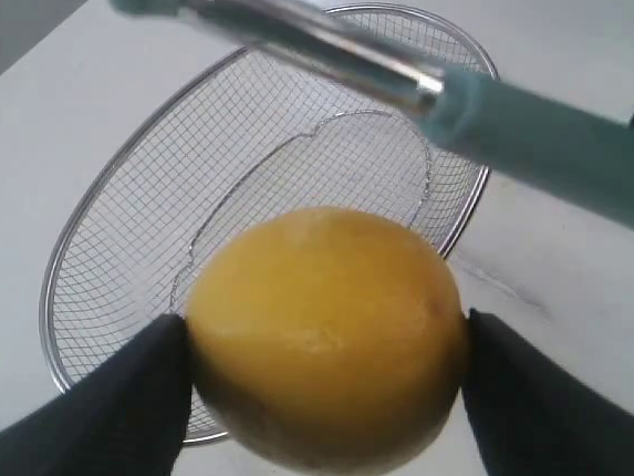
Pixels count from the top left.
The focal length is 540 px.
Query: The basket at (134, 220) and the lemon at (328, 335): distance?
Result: Roughly 313 mm.
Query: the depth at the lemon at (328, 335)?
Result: The lemon at (328, 335) sits about 96 mm away.
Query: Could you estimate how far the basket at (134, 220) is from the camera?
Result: Depth: 380 mm.
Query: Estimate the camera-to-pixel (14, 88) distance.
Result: Pixel (14, 88) sits about 542 mm away.
